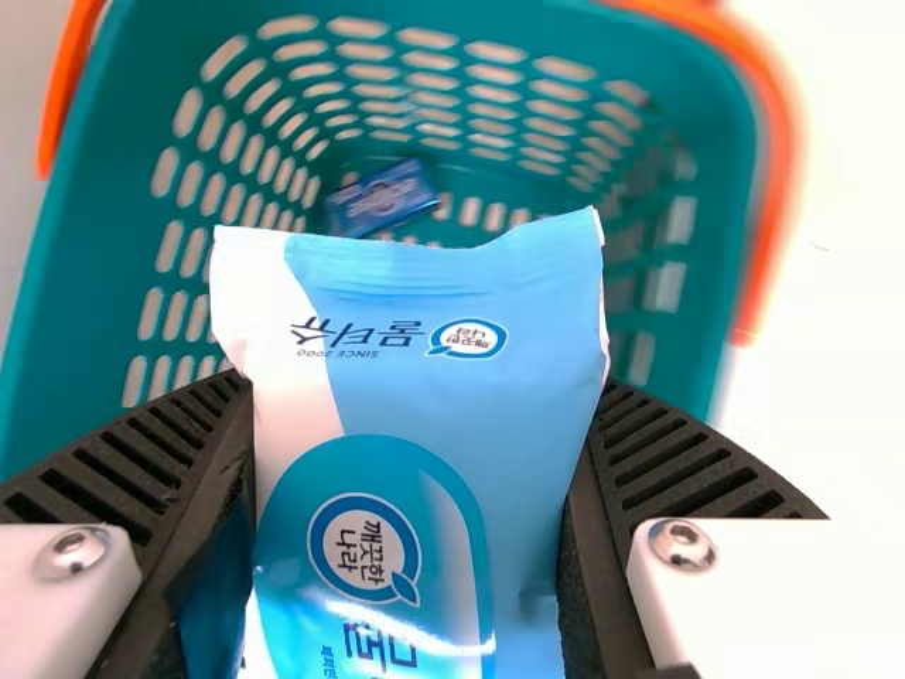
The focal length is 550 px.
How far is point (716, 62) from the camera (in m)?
0.204
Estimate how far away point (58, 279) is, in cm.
21.2
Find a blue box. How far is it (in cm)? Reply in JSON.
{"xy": [382, 198], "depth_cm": 38.1}
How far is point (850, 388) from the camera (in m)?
0.247
